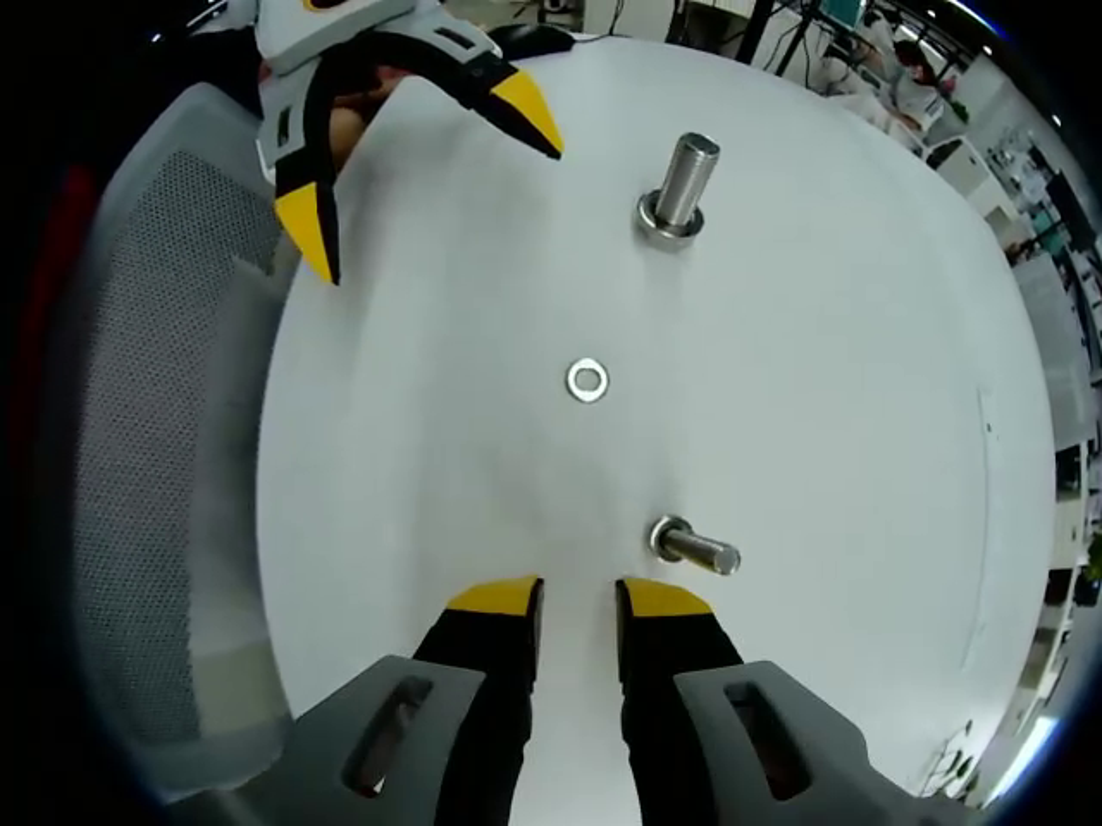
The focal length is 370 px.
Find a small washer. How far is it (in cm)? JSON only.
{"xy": [588, 396], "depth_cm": 15.8}
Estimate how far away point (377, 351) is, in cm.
16.1
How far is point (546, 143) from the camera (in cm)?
13.3
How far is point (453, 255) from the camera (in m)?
0.171
